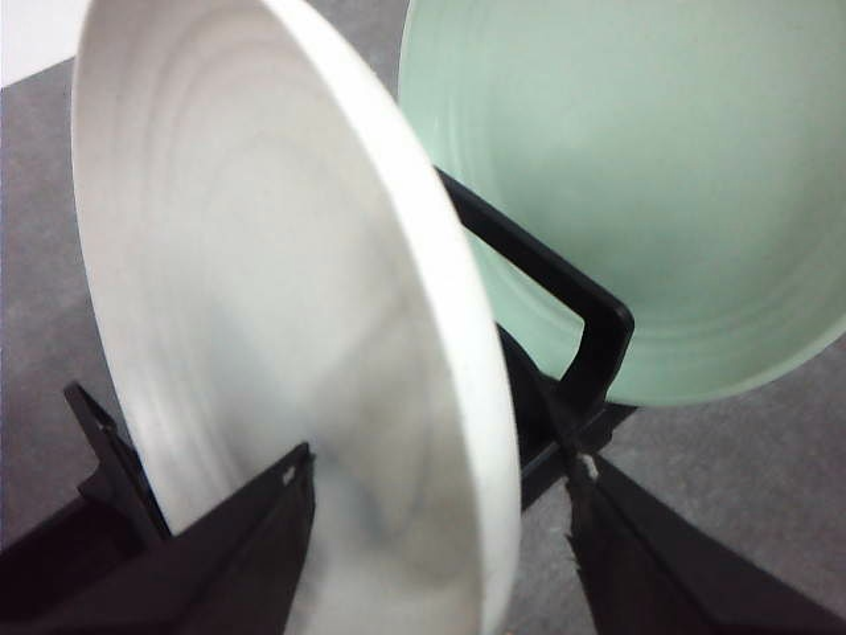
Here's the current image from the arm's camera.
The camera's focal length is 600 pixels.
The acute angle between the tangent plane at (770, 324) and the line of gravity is 31°.
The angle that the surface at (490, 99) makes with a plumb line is 27°.
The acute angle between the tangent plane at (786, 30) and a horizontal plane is 71°.
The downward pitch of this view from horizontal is 55°.
